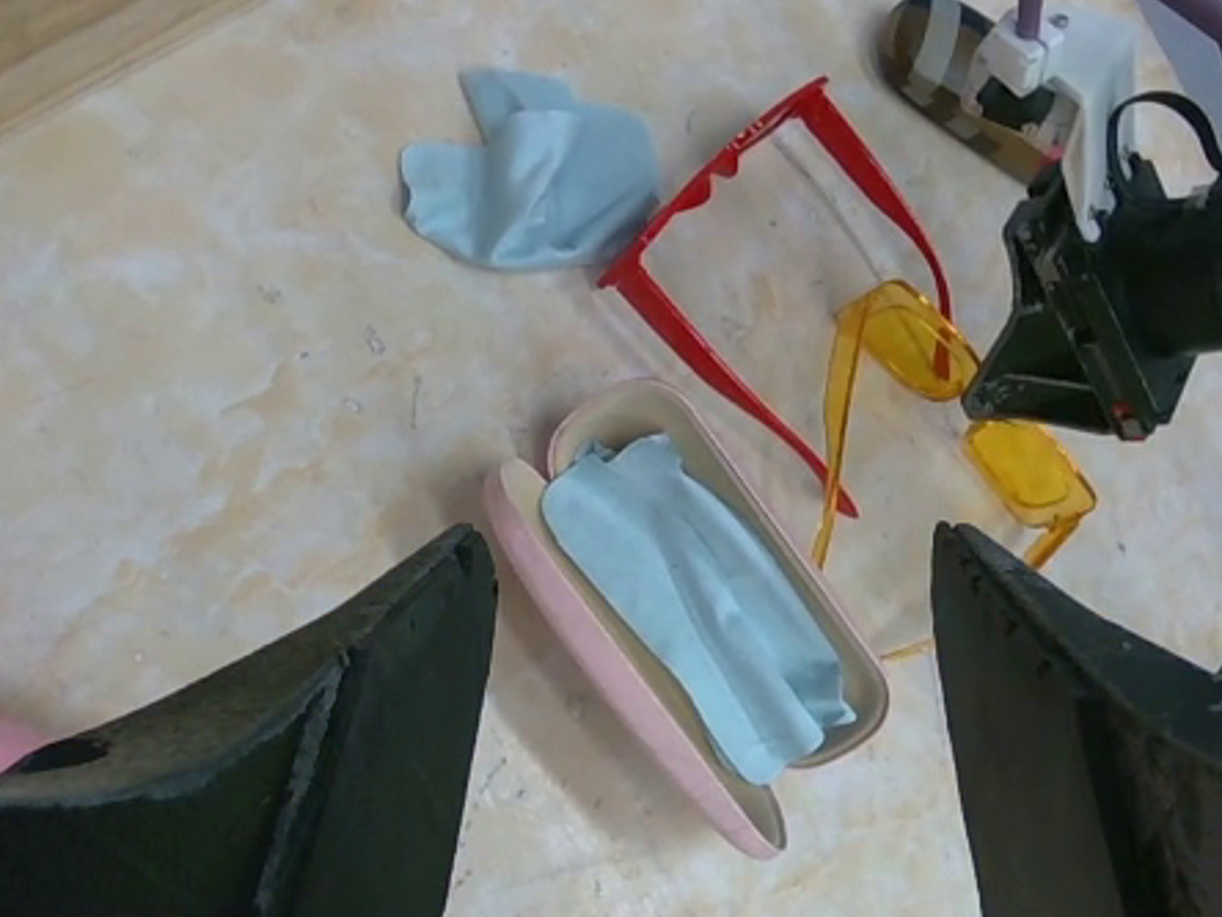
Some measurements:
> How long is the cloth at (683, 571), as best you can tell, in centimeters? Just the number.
13
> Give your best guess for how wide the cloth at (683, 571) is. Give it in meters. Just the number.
0.05
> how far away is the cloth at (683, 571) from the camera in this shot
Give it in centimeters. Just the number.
39
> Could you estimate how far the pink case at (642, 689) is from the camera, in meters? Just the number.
0.34
